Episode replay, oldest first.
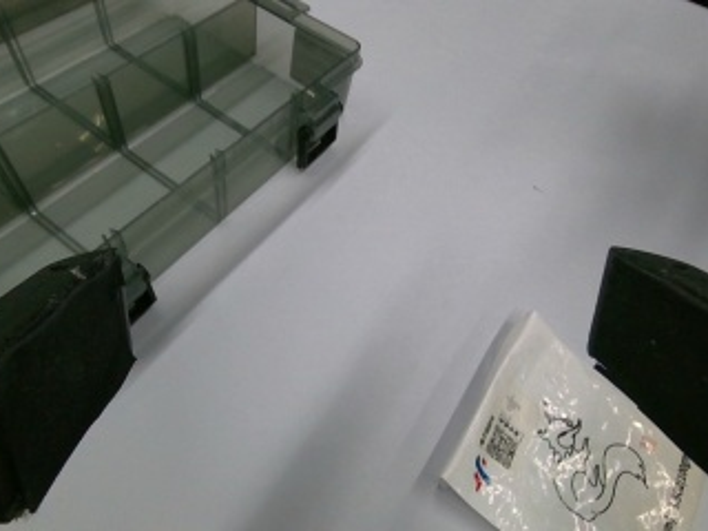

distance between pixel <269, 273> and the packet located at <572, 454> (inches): 5.3
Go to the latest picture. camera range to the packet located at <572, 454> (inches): 7.0
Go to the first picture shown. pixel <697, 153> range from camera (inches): 11.6
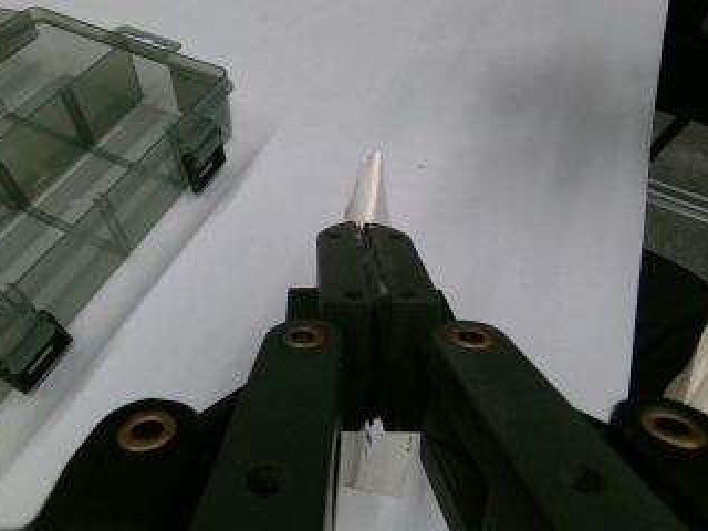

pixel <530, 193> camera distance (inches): 10.6
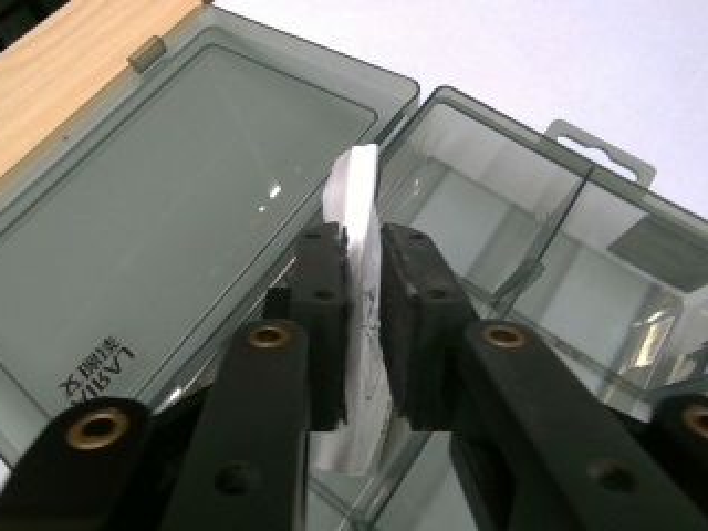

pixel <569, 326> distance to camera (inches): 7.6
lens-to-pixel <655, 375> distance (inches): 7.3
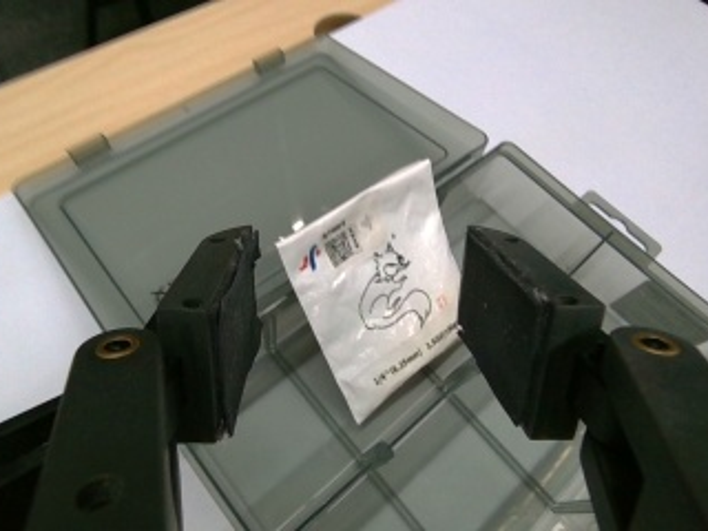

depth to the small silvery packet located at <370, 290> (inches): 7.6
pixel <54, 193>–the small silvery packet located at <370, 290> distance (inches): 6.3
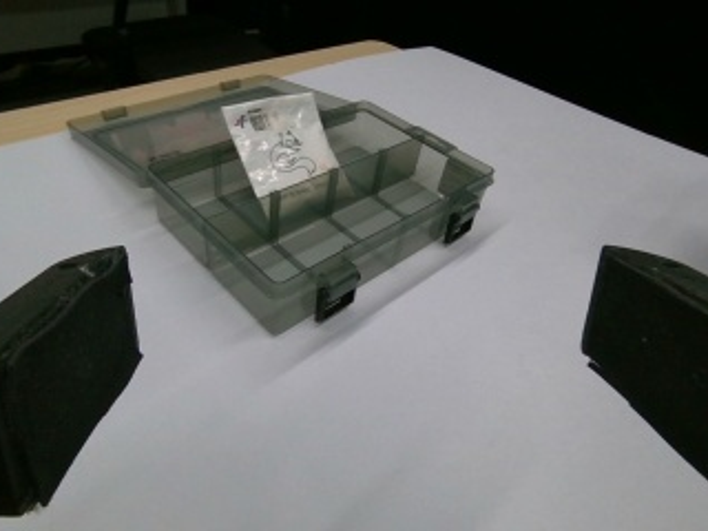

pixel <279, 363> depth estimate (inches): 9.5
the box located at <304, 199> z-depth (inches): 12.1
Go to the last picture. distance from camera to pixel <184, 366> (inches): 9.1
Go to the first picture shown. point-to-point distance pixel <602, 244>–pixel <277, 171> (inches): 6.4
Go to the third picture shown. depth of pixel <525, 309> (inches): 7.7
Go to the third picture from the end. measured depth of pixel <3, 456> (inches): 6.1
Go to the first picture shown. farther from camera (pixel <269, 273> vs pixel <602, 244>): pixel <602, 244>
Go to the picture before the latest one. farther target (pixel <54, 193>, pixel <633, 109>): pixel <633, 109>
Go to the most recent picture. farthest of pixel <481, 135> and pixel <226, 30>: pixel <226, 30>
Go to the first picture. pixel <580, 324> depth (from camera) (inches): 8.5
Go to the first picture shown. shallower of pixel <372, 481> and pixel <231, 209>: pixel <372, 481>
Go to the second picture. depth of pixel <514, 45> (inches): 13.8
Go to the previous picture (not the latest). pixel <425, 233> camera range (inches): 8.2
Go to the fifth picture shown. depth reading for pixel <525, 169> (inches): 17.2
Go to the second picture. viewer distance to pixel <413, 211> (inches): 10.0
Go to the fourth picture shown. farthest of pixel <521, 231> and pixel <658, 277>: pixel <521, 231>
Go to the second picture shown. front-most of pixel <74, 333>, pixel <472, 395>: pixel <472, 395>
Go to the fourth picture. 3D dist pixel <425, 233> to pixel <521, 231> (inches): 3.0
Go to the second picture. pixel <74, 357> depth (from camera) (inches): 7.5
